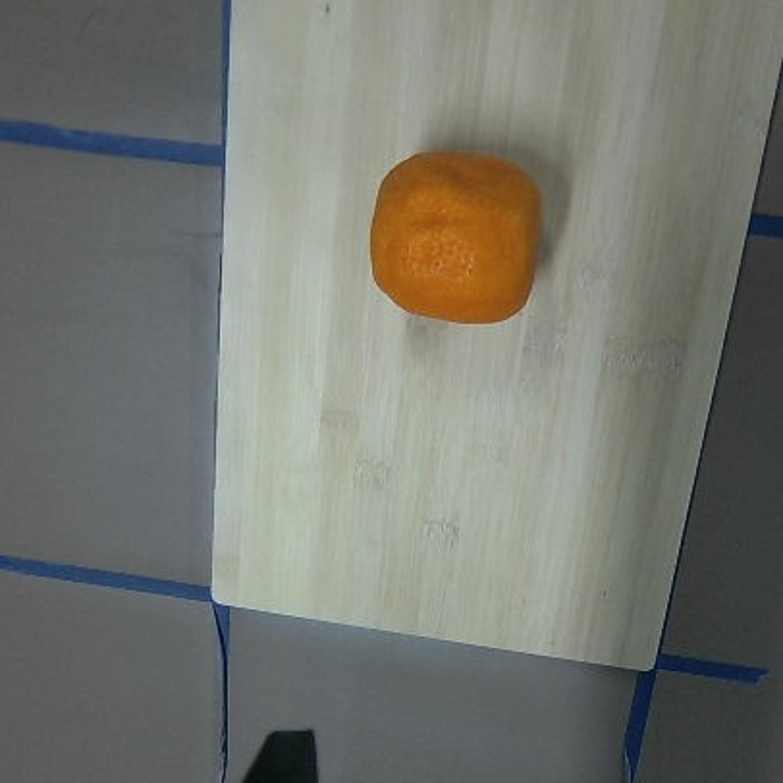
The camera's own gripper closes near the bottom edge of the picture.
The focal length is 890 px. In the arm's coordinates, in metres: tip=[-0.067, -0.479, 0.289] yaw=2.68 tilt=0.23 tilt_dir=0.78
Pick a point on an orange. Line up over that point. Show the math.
Orange: at (458, 215)
Where the gripper would land: (581, 362)
Offset right in the picture ≈ -0.050 m
Offset up in the picture ≈ 0.076 m
Picture right, in the arm's axes = (cos(yaw), sin(yaw)) = (cos(2.68), sin(2.68)) = (-0.895, 0.445)
Picture up, in the arm's axes = (-sin(yaw), cos(yaw)) = (-0.445, -0.895)
Move = offset right × picture right + offset up × picture up = -0.050 × (-0.895, 0.445) + 0.076 × (-0.445, -0.895) = (0.011, -0.090) m
New position = tip + move = (-0.067, -0.479) + (0.011, -0.090) = (-0.056, -0.569) m
Length of the move = √(0.011² + (-0.090)²) = 0.091 m
Lined up before the move (within 0.02 m)? 0.091 ≥ 0.02, so no
